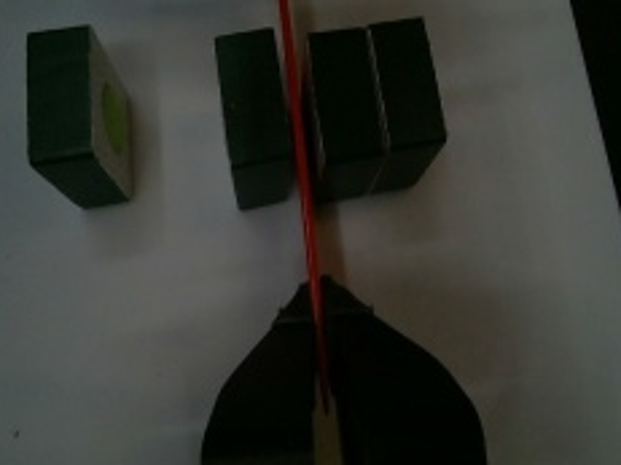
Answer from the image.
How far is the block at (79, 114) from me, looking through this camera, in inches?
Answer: 4.6 inches.
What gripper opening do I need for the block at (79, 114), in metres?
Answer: 0.032 metres.
